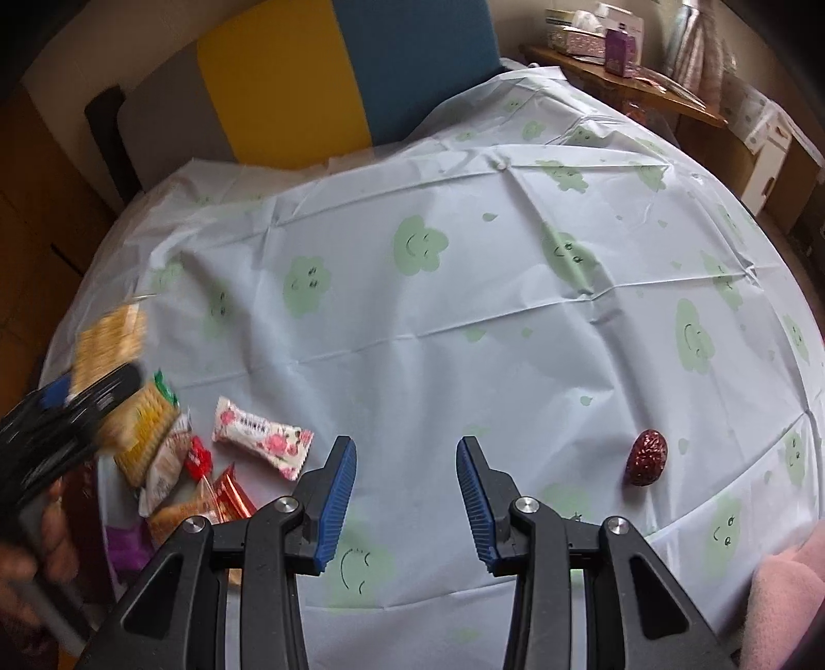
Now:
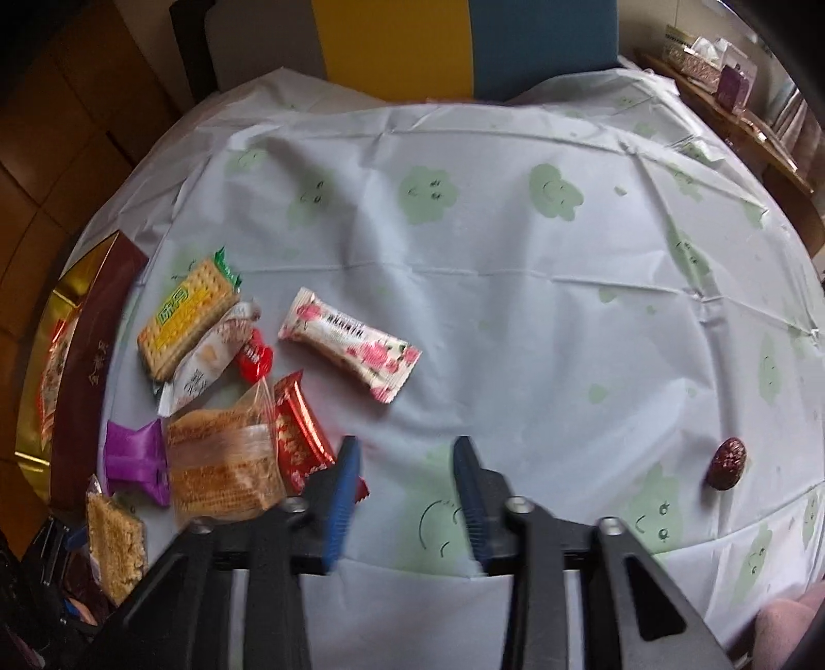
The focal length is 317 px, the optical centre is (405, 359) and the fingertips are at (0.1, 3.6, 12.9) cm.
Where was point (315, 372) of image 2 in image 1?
[242, 463]
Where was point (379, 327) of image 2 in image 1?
[278, 419]
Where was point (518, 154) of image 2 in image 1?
[384, 215]
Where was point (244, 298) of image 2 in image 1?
[183, 411]
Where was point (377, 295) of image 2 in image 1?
[274, 391]
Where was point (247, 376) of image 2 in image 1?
[195, 476]
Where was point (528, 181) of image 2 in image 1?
[393, 242]
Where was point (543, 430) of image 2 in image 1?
[425, 482]
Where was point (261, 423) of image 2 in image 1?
[210, 511]
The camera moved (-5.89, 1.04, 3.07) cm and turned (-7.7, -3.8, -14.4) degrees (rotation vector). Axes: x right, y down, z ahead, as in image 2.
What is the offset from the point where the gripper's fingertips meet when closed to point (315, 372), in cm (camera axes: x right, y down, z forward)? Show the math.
Same point in image 1: (242, 463)
Lens distortion: too large to triangulate
Estimated depth ≈ 16.8 cm
Right of the camera = (x - centre x) * depth / focal length = (315 - 405) * 16.8 / 317 = -4.8 cm
Down from the camera = (y - centre y) * depth / focal length = (372 - 359) * 16.8 / 317 = 0.7 cm
From the fingertips = (right, down, depth) - fingertips = (-4.8, 0.7, 16.8) - (0.1, 3.6, 12.9) = (-4.9, -2.9, 3.9) cm
Between the fingers? no
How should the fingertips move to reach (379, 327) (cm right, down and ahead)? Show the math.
Same point in image 1: (278, 419)
Lens distortion: too large to triangulate
Estimated depth ≈ 17.2 cm
Right of the camera = (x - centre x) * depth / focal length = (379 - 405) * 17.2 / 317 = -1.4 cm
Down from the camera = (y - centre y) * depth / focal length = (327 - 359) * 17.2 / 317 = -1.7 cm
From the fingertips = (right, down, depth) - fingertips = (-1.4, -1.7, 17.2) - (0.1, 3.6, 12.9) = (-1.5, -5.3, 4.3) cm
Between the fingers? no
